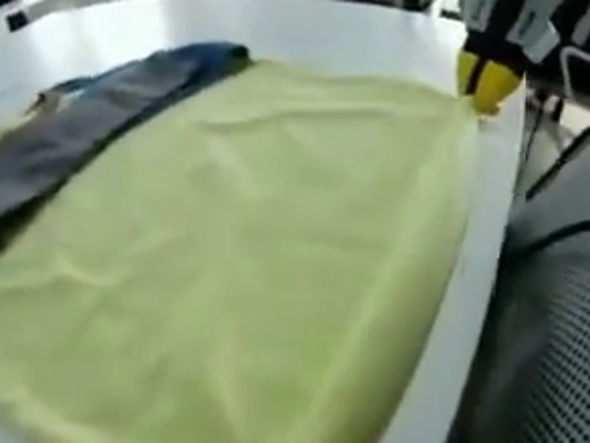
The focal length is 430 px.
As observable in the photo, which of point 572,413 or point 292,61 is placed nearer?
point 572,413

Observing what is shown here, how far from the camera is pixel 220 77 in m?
0.371

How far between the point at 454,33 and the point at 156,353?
56.0 centimetres

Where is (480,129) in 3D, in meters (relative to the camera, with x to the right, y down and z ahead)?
(0.137, -0.074, 0.298)

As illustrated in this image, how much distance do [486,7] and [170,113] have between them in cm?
26.6

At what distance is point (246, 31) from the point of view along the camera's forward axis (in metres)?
0.508

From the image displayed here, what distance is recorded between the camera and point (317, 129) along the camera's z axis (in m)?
0.289

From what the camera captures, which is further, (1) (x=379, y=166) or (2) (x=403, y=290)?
(1) (x=379, y=166)

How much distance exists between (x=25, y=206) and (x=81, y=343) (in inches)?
5.18

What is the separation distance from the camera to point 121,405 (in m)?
0.143

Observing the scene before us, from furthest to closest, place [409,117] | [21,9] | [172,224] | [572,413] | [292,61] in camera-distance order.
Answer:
[21,9]
[292,61]
[409,117]
[172,224]
[572,413]

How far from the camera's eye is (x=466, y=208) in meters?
0.223

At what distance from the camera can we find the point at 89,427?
0.445ft

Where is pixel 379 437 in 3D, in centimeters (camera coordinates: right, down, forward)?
(2.9, 7.2, 12.9)

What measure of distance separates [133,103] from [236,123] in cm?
10.5

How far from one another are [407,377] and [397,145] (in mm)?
168

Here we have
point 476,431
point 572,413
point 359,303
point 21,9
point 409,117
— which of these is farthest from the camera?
point 21,9

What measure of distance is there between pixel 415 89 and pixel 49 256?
300 mm

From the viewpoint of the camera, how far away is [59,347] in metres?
0.165

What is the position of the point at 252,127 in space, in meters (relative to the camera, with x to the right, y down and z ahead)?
(-0.029, -0.066, 0.294)

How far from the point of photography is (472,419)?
0.474 ft

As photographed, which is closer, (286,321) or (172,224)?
(286,321)

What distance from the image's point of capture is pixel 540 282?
0.166 metres
